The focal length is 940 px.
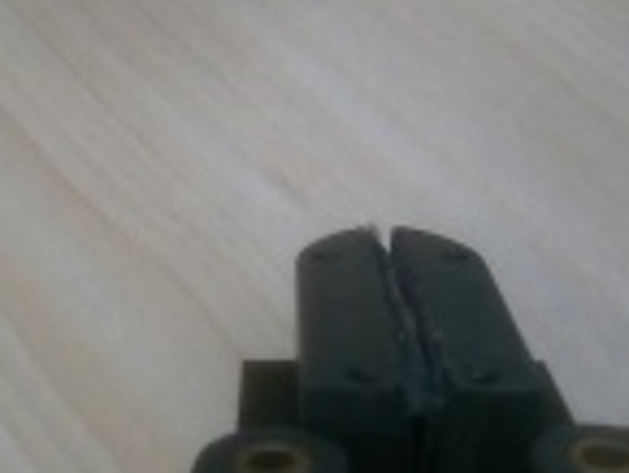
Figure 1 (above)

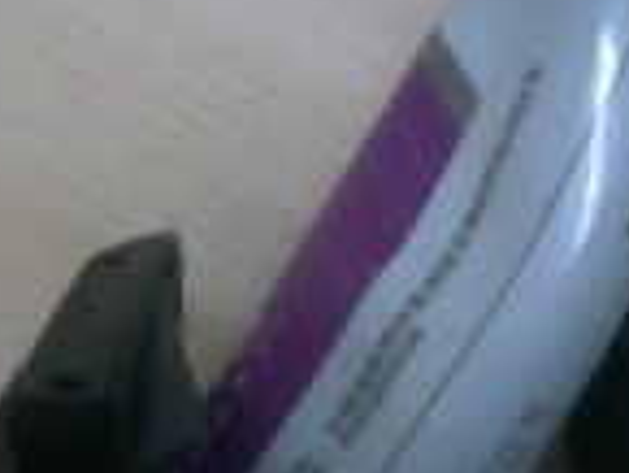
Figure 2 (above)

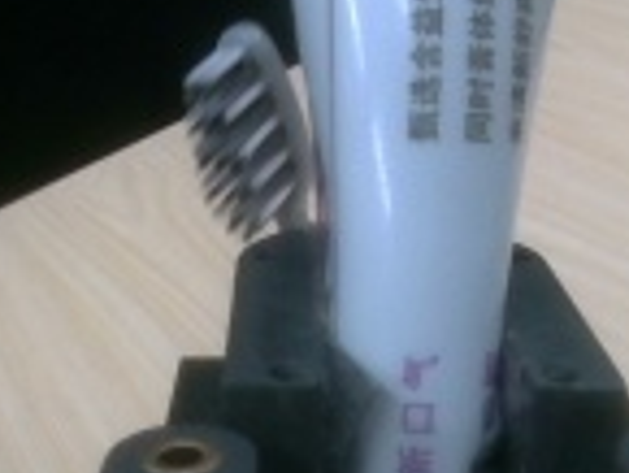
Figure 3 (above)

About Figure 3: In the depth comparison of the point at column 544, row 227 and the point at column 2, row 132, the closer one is the point at column 544, row 227.
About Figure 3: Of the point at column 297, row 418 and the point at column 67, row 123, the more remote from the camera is the point at column 67, row 123.
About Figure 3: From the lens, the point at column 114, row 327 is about 39.9 cm away.
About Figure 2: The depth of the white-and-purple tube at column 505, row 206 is 7.8 cm.
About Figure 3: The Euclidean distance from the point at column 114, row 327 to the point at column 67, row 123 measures 24.3 cm.
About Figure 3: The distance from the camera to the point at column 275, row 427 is 7.5 cm.
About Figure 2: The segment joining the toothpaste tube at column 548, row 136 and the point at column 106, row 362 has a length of 4.6 cm.
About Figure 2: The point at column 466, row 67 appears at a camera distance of 8.5 cm.
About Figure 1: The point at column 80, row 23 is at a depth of 15.8 cm.
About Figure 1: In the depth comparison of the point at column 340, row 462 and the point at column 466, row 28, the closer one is the point at column 340, row 462.
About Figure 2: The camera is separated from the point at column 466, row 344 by 7.8 cm.
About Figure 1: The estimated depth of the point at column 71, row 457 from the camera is 13.2 cm.
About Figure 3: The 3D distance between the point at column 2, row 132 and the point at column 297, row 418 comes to 55.1 cm.
